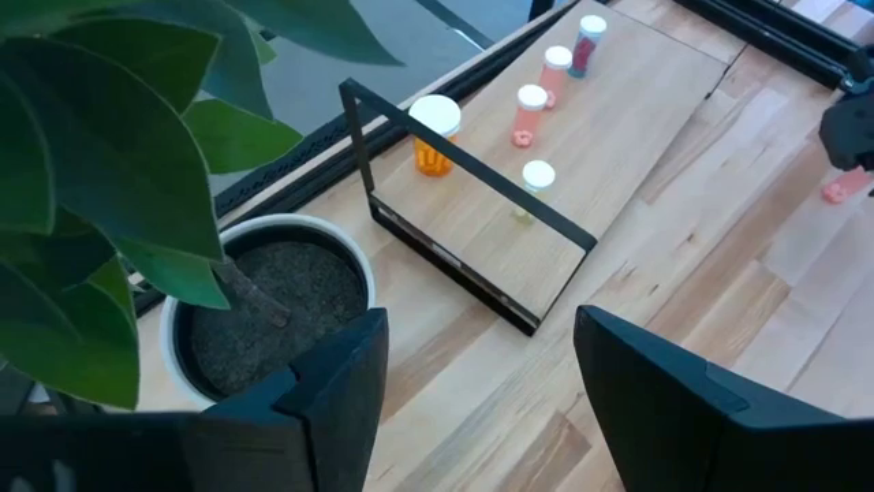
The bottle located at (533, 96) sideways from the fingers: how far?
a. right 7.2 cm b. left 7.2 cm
a.
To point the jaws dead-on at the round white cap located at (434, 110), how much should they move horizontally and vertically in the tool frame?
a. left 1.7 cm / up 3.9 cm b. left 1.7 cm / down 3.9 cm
a.
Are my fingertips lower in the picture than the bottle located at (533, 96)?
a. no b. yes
b.
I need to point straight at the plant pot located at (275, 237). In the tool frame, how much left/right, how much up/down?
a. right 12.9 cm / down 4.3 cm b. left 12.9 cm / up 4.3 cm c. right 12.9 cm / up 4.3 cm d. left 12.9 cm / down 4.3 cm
d.
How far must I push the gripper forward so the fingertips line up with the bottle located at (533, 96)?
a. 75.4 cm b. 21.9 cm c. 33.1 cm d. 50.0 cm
c.
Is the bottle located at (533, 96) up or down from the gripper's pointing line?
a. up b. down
a.
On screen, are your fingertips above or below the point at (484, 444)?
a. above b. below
a.
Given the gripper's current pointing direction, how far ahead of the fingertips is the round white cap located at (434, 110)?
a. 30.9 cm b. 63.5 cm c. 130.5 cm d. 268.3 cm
a.
